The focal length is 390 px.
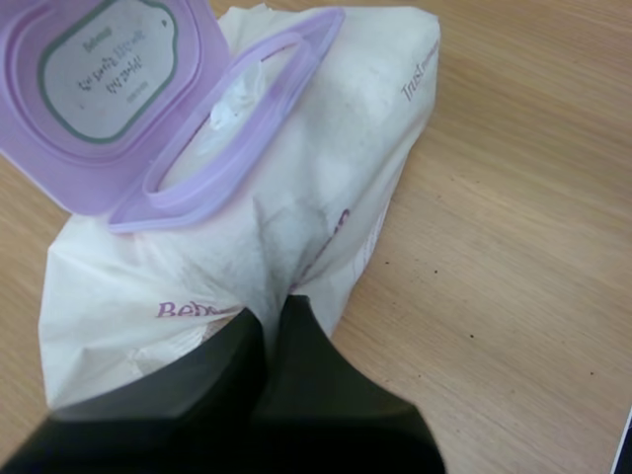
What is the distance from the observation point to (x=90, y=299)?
14.2cm

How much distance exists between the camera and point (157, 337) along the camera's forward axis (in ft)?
0.46

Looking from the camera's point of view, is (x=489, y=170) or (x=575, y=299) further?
(x=489, y=170)

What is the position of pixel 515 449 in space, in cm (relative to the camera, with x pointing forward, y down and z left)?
(15.5, 8.8, -7.9)

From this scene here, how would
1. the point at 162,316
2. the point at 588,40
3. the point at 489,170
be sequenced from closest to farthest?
the point at 162,316
the point at 489,170
the point at 588,40

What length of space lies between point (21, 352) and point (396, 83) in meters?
0.20

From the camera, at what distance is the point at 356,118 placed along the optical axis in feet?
0.45

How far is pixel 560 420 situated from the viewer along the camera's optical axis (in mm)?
160

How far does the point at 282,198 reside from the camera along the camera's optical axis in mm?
116

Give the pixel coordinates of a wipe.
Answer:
(232, 99)

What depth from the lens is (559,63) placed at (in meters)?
0.25

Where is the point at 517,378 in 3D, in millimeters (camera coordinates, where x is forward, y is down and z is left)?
(167, 63, -86)

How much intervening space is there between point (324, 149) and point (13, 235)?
0.18 meters

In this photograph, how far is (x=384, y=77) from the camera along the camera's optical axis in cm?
14.5

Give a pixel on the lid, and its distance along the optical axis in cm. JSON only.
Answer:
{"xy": [100, 69], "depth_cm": 13.3}

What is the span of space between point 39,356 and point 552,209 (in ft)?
0.86

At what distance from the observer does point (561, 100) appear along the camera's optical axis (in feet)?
0.77

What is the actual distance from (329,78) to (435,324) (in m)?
0.12

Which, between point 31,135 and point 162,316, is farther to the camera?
point 162,316
